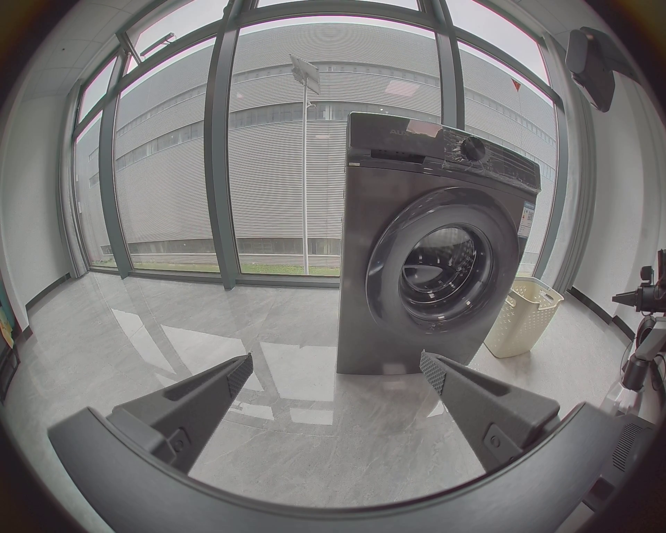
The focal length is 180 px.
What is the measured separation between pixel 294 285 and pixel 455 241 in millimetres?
1059

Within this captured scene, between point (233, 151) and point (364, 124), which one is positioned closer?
point (364, 124)

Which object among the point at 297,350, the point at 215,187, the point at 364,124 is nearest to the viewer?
the point at 364,124

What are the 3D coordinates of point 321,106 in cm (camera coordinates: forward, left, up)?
(85.7, 6.5, 95.3)

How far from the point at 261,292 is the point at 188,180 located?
985 mm

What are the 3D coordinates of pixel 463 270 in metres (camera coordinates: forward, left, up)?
(0.486, -0.410, -0.017)

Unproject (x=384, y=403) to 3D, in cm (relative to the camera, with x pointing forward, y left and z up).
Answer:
(53.0, -18.9, -49.3)

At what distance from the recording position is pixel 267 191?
1.085 meters

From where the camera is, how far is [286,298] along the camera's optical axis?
3.781ft

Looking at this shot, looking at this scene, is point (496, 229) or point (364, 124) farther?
point (496, 229)

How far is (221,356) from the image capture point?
0.680 m

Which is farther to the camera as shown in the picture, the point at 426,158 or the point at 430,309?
the point at 430,309

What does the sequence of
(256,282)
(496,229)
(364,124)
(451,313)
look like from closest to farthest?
(364,124) < (496,229) < (451,313) < (256,282)

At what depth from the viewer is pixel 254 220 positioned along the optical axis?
3.816 ft

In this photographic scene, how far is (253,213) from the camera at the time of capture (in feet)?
3.745

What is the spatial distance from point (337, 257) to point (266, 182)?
697mm

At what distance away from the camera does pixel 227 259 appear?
3.768 ft

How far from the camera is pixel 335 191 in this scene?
1.082 meters

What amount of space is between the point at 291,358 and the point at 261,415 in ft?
0.886

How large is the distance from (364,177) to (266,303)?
0.976 m

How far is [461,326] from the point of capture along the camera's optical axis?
0.516 metres

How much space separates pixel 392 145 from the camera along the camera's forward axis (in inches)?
12.48

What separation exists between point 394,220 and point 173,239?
168.4 cm
